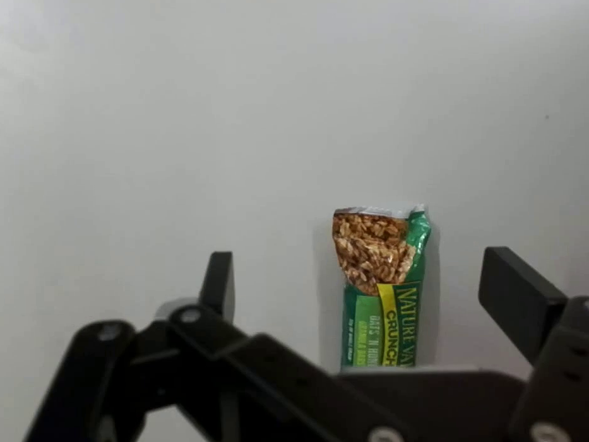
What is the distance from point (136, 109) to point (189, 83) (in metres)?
0.033

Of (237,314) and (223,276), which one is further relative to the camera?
(237,314)

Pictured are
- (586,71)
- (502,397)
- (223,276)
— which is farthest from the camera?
(586,71)

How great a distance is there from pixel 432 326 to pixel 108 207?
0.200 meters

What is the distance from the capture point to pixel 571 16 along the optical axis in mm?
239

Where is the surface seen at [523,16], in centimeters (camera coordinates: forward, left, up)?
(24.0, -11.6, 10.4)

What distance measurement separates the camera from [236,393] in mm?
90

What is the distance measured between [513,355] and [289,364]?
0.233 metres

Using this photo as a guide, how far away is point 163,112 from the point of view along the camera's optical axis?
252mm

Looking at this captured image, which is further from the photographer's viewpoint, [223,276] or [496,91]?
[496,91]

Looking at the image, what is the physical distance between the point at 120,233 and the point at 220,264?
0.143 metres

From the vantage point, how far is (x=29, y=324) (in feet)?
0.913

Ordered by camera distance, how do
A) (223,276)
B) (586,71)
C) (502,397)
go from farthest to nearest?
(586,71)
(223,276)
(502,397)

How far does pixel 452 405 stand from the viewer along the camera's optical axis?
86 millimetres

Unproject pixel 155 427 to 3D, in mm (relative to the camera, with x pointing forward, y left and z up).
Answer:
(294, 90, -133)

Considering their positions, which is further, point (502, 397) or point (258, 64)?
point (258, 64)

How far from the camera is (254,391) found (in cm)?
8.5

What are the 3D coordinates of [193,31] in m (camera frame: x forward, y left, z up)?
(0.244, 0.054, 0.102)

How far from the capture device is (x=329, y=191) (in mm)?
259

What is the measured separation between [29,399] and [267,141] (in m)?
0.224

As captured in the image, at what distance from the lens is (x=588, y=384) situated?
0.269ft

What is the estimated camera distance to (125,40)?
24.5 centimetres

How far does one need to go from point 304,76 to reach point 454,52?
0.258ft
